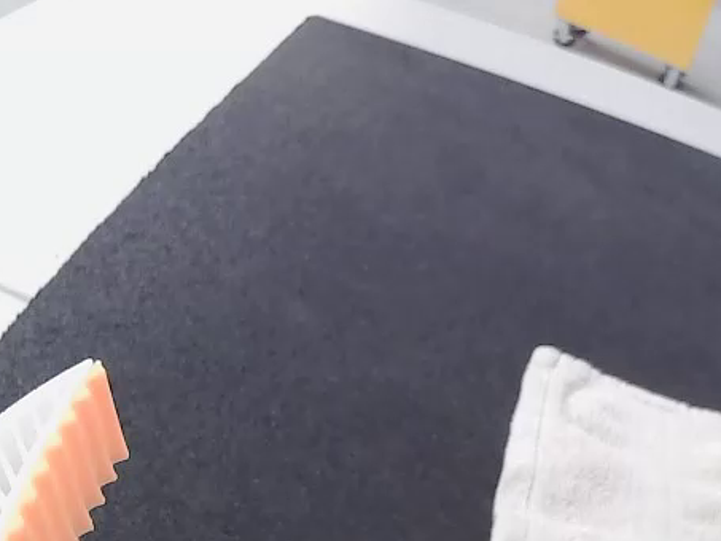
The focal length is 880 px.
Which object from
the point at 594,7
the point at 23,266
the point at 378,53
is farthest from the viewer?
the point at 594,7

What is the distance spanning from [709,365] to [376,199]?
9.31 inches

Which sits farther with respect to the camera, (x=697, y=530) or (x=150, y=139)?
(x=150, y=139)

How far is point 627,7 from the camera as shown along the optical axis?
9.710 feet

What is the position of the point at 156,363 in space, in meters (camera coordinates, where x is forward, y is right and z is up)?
(0.388, -0.094, -0.042)

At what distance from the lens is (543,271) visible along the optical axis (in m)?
0.55

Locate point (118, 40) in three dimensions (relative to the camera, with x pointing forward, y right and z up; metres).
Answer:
(0.702, -0.212, 0.194)

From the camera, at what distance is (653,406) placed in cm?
45.2

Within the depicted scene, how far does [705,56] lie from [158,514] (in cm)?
386.5

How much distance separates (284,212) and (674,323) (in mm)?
254

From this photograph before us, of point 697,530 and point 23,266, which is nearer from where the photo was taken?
point 697,530

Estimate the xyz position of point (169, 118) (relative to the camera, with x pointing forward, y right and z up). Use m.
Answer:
(0.603, -0.138, 0.106)

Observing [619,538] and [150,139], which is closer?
[619,538]

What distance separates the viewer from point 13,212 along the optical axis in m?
0.47

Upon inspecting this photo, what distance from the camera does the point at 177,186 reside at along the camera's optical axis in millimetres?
520

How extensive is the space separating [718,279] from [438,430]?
31.1 centimetres

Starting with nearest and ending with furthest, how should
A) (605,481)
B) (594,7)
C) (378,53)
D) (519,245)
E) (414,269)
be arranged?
(605,481)
(414,269)
(519,245)
(378,53)
(594,7)

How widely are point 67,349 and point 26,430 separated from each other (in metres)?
0.28

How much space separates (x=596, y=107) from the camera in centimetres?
85.3

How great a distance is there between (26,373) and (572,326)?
308mm

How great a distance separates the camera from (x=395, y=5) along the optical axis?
96.6cm

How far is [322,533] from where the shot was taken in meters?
0.33

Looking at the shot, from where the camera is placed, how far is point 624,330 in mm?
513
